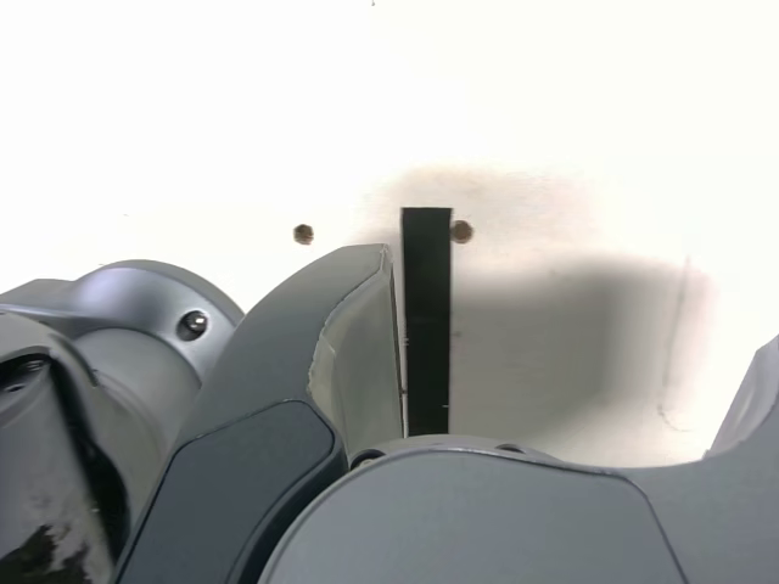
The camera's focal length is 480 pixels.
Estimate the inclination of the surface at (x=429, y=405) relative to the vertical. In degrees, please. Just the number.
90
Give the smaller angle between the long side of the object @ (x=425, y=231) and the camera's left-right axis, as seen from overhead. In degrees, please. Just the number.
88
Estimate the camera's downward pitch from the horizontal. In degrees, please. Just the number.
67
